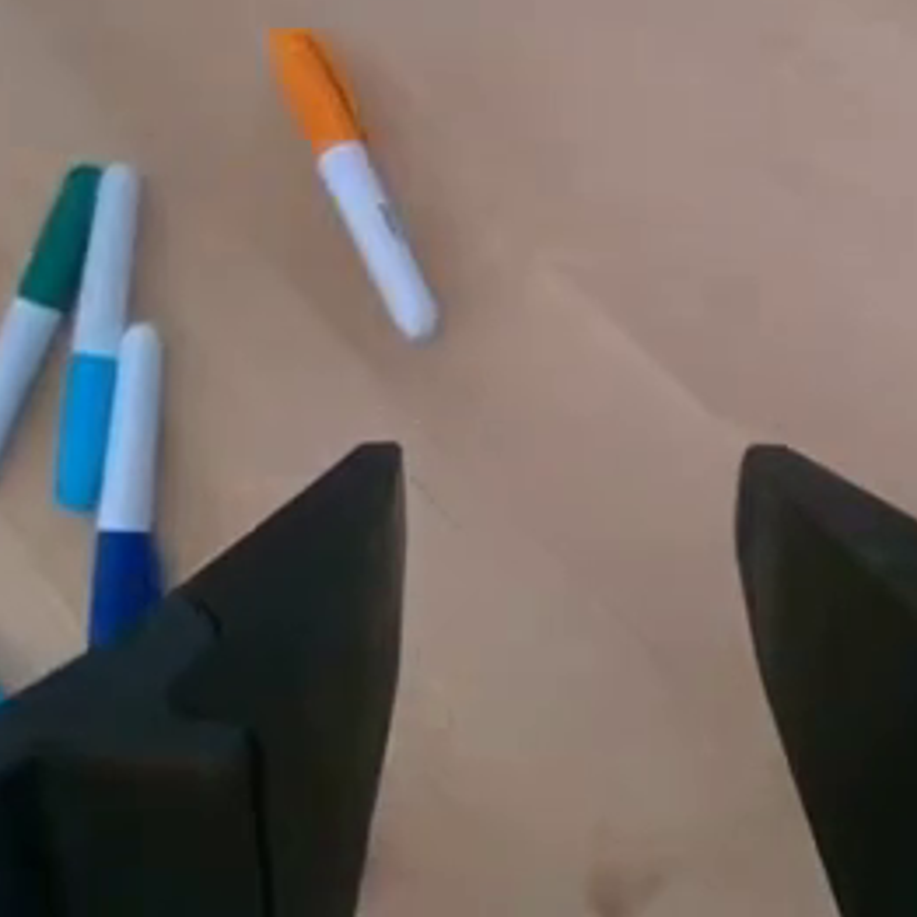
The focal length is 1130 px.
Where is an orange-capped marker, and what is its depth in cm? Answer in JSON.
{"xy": [320, 99], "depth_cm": 28.0}
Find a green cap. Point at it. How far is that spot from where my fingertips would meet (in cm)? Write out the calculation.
Where the fingertips would meet: at (579, 515), depth ≈ 10.9 cm
Green cap: at (64, 239), depth ≈ 29.0 cm
Forward = object depth - fingertip depth = 29.0 - 10.9 = 18.1 cm
Right of the fingertips ≈ -11.5 cm
Down from the fingertips ≈ -4.0 cm
Straight-line distance = √(forward² + right² + down²) = √(18.1² + (-11.5)² + (-4.0)²) = 21.8 cm
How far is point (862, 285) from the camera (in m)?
0.247
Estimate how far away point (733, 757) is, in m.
0.234
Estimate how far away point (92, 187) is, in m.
0.294
